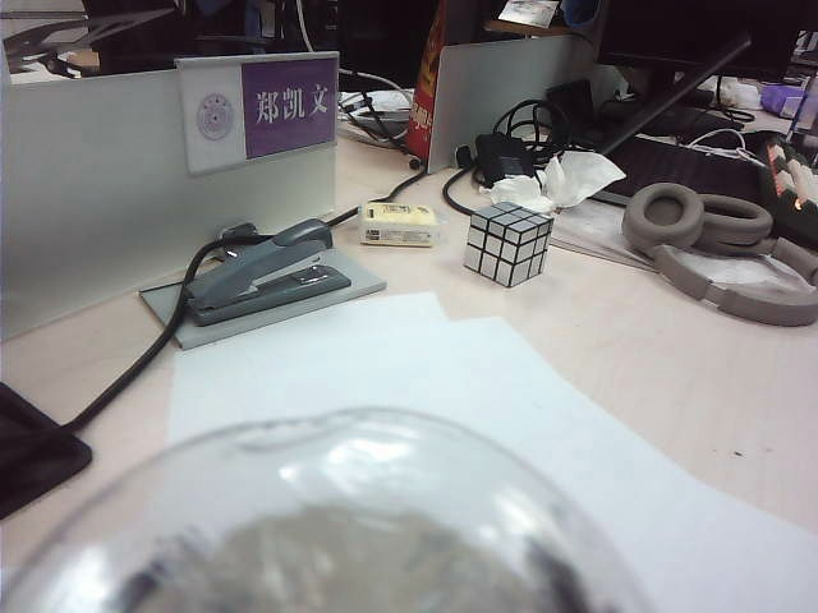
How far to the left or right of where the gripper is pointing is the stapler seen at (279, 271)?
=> left 10.6 centimetres
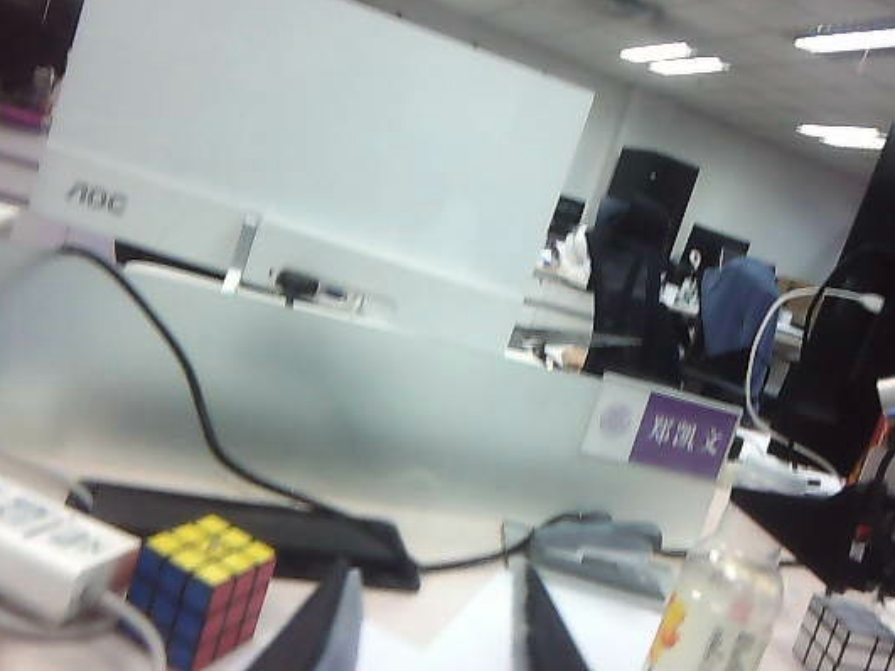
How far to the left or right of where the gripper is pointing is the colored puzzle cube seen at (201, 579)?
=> left 16.8 centimetres
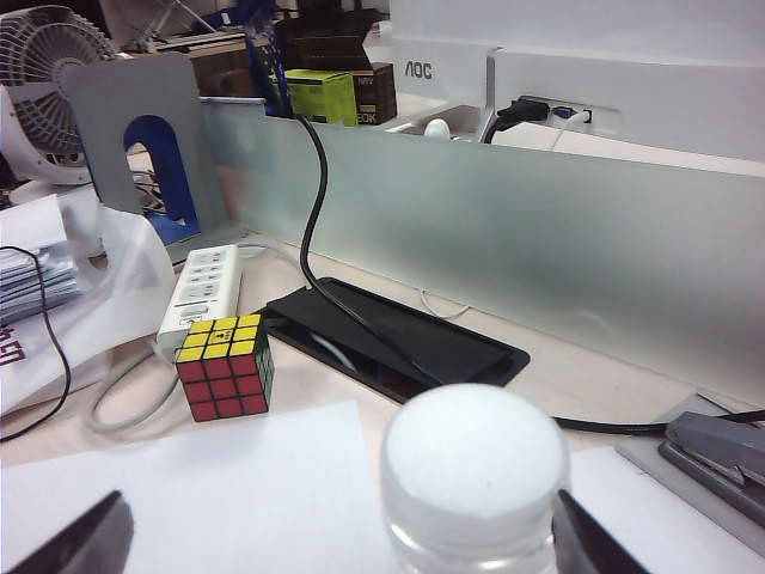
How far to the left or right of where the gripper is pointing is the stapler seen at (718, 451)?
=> right 19.9 centimetres
